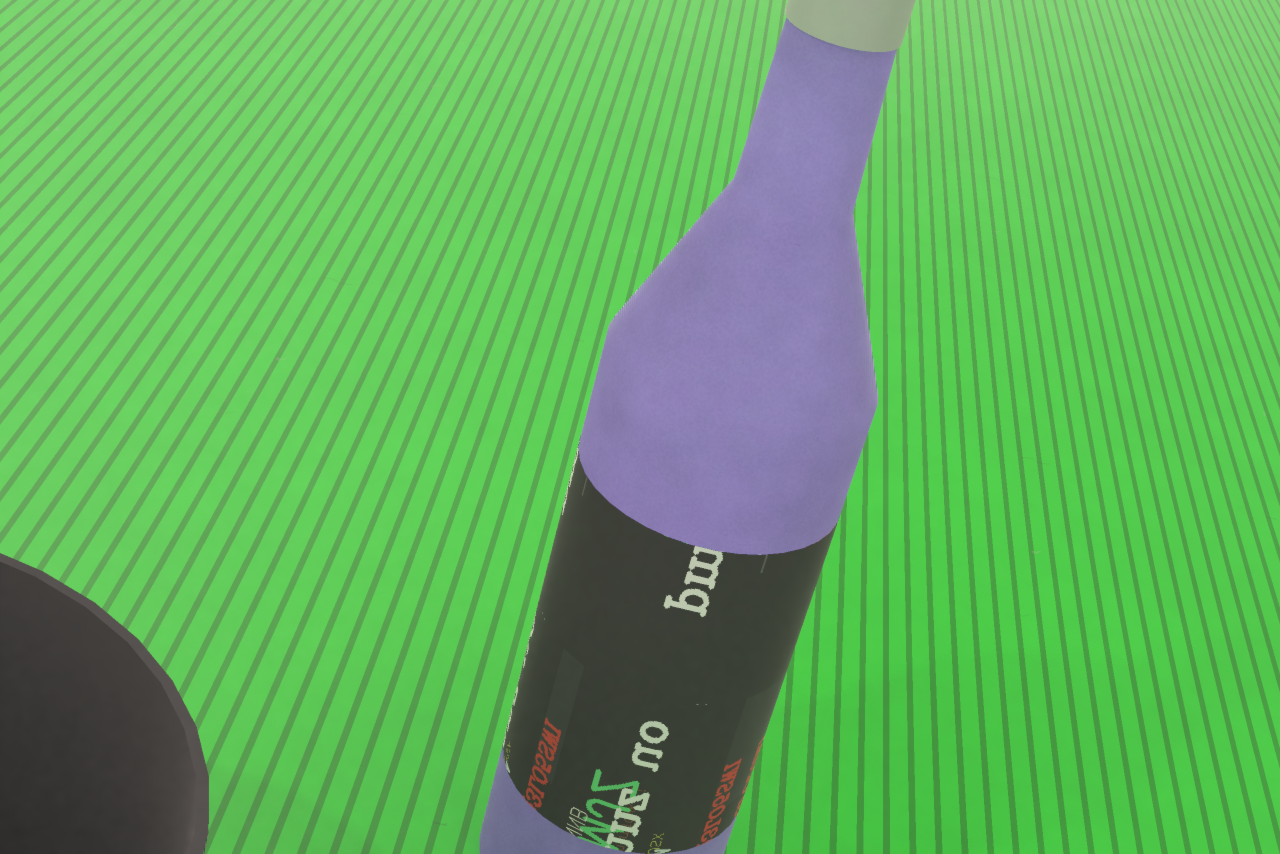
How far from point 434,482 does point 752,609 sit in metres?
0.278

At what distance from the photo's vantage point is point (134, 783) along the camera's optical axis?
50.1 centimetres

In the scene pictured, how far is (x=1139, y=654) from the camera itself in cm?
80.0

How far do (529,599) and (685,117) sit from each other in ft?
1.664

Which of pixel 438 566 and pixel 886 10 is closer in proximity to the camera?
pixel 886 10

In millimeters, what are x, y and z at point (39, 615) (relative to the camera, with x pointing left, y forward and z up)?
(155, 508, -49)

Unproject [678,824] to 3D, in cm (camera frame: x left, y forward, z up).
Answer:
(-1.1, 57.5, -11.6)

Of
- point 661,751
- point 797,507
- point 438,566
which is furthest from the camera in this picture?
point 438,566

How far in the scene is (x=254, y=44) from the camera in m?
1.119

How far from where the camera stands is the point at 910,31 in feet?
4.620

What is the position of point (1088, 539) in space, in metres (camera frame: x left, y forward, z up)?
(-0.197, 0.868, -0.049)

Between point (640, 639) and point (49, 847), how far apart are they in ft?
0.562

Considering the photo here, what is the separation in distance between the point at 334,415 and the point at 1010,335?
38.4 cm

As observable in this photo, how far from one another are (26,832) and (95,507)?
202 millimetres

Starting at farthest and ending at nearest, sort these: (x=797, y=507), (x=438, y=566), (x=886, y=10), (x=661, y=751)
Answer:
(x=438, y=566) > (x=661, y=751) > (x=797, y=507) > (x=886, y=10)

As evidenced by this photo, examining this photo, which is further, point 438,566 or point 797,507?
point 438,566

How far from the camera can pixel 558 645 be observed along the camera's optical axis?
1.835ft

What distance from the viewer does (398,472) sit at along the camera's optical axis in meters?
0.789

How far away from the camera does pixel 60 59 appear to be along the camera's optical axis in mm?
1043

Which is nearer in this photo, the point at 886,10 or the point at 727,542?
the point at 886,10

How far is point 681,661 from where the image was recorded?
0.541 meters

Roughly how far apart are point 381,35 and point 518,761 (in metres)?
0.684

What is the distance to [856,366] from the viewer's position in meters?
0.516
